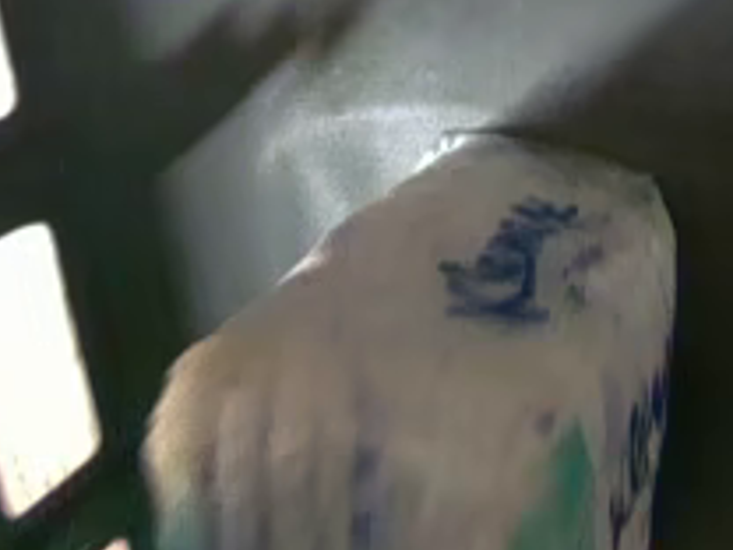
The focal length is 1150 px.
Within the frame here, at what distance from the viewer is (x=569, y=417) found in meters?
0.070

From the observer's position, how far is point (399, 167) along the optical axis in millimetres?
114

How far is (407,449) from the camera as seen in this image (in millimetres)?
67

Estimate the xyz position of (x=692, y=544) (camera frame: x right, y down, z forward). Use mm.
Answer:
(35, 29, 121)

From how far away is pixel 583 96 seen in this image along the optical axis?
0.106 meters

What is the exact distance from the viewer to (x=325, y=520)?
6.9 centimetres

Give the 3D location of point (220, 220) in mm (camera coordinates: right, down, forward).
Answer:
(-14, -6, 121)

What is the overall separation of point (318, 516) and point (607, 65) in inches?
2.15

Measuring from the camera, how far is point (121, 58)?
0.381ft

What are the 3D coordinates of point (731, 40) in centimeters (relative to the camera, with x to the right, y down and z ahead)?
(3.3, -2.1, 9.9)

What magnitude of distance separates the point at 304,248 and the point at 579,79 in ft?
0.112

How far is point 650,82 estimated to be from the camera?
0.103m

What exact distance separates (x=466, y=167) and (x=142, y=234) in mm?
37

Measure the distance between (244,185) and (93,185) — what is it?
0.57 inches

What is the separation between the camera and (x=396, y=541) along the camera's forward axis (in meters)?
0.068

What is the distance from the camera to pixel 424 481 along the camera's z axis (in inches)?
2.62
